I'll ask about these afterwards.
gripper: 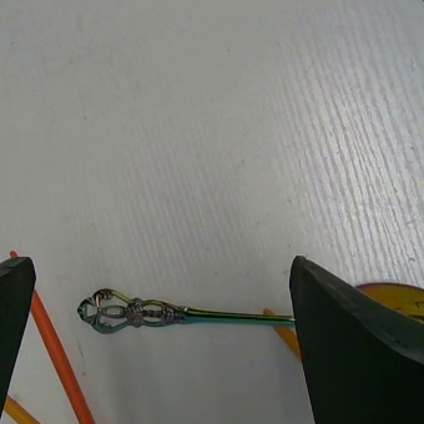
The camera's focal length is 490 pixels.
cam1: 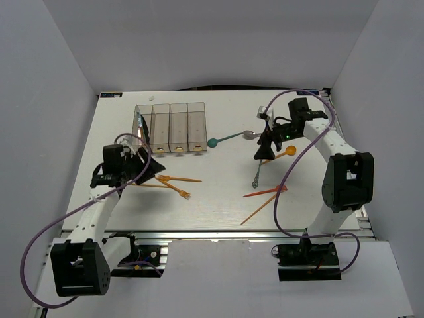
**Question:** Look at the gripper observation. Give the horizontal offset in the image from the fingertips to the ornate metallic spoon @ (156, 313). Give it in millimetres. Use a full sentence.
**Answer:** The left-right offset of the ornate metallic spoon @ (156, 313) with respect to the end effector is 8mm to the left.

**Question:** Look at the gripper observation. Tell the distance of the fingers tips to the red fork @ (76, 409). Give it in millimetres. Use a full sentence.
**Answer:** The gap between the jaw tips and the red fork @ (76, 409) is about 174mm.

